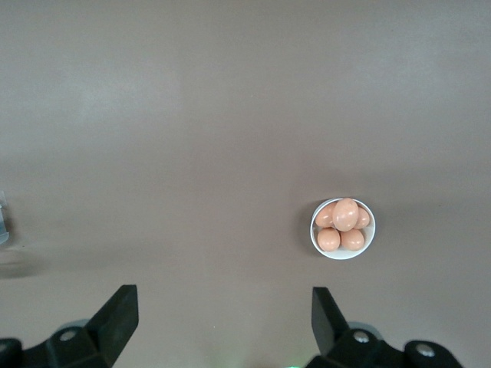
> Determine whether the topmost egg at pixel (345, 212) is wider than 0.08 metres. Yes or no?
No
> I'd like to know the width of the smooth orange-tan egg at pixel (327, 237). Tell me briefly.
0.042 metres or so.
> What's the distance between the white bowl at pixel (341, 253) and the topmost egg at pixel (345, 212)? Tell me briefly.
The distance is about 0.097 metres.
